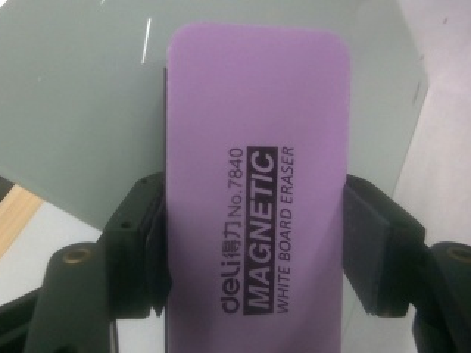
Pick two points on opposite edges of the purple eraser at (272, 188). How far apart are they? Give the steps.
Real span ≈ 4.3 cm
Endpoints: (167, 188), (342, 188)
Apparent span = 342 - 167 = 175 px
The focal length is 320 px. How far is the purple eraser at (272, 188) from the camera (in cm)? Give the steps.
Distance from the camera = focal length × real span / apparent span = 320 × 4.3 / 175 = 7.9 cm
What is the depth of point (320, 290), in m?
0.080
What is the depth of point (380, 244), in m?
0.068
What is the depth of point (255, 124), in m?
0.078
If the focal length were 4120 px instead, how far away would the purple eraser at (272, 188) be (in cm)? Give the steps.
Distance from the camera = focal length × real span / apparent span = 4120 × 4.3 / 175 = 101.2 cm
